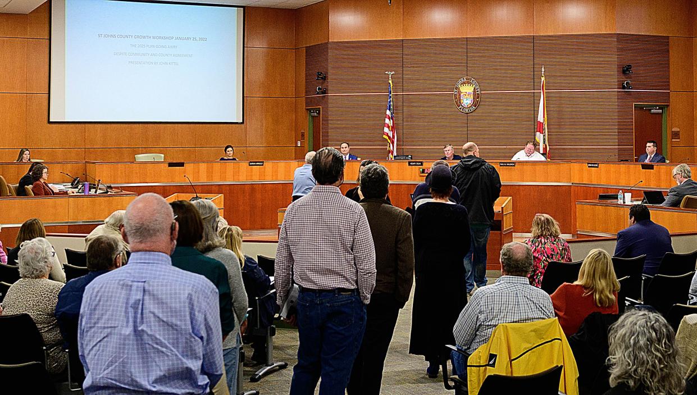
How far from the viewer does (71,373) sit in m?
4.05

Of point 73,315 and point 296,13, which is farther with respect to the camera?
point 296,13

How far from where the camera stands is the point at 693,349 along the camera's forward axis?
3.18 meters

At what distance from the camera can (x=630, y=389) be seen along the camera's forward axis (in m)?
2.54

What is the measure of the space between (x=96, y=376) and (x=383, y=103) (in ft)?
45.9

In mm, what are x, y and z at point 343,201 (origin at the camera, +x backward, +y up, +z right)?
(-3613, -19, -24)

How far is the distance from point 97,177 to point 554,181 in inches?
311

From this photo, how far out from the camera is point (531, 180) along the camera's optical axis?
42.2 ft

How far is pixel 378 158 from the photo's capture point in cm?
1585

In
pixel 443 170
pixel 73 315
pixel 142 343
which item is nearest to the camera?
pixel 142 343

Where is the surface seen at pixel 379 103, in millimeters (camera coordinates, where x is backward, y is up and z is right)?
(-15789, 1997, 654)

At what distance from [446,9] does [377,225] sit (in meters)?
12.2

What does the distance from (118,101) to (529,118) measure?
8.54 meters

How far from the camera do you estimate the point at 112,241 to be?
3891 millimetres

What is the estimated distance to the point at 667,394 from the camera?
2.53 m

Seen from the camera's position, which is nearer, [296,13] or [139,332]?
[139,332]

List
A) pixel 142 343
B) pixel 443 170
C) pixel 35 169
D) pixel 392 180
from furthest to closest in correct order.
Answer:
pixel 392 180 > pixel 35 169 > pixel 443 170 > pixel 142 343

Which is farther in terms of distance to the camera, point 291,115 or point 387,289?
point 291,115

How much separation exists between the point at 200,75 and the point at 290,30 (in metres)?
2.50

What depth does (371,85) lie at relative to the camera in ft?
51.9

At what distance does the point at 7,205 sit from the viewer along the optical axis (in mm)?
8664

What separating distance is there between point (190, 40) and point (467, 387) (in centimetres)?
1367

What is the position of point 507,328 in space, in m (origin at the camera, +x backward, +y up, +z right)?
(-3.22, -0.57, 0.69)
